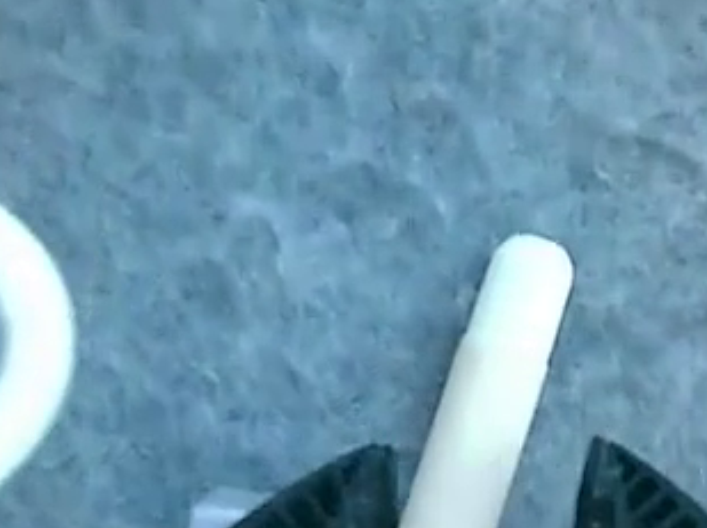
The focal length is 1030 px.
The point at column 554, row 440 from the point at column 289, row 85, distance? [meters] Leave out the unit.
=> 0.062
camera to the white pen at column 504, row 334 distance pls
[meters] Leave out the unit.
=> 0.132
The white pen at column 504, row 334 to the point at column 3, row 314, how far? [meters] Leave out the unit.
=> 0.070
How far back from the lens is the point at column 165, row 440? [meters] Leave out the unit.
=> 0.145
